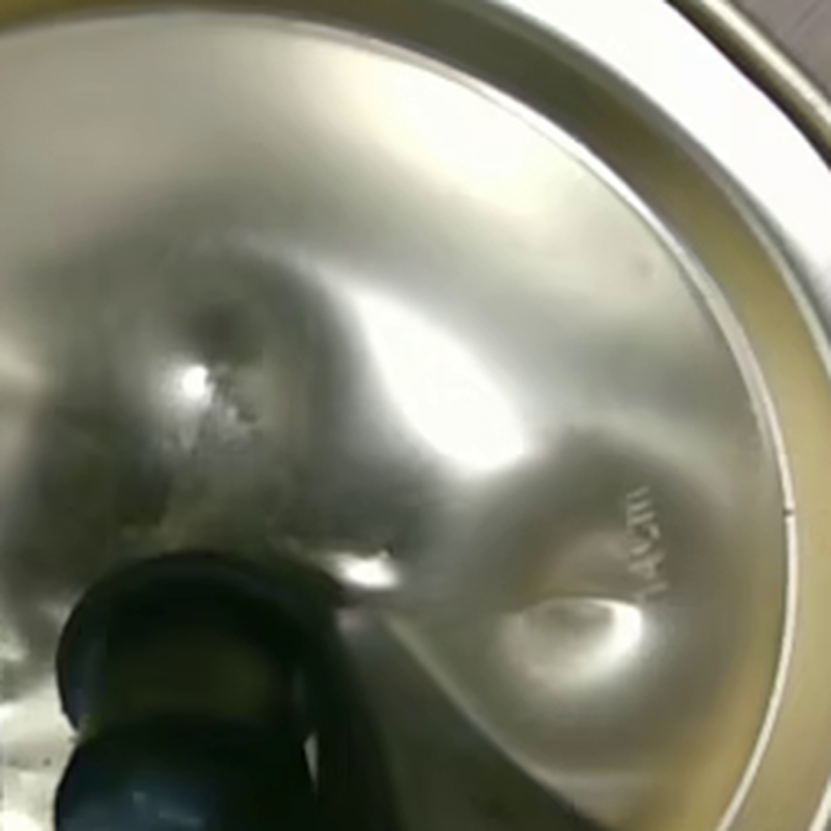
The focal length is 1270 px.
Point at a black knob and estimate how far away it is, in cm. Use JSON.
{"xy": [186, 787], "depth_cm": 10.3}
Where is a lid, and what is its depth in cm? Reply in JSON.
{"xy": [86, 189], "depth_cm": 12.6}
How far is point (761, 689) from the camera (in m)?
0.139
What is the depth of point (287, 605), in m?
0.125
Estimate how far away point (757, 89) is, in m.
0.118
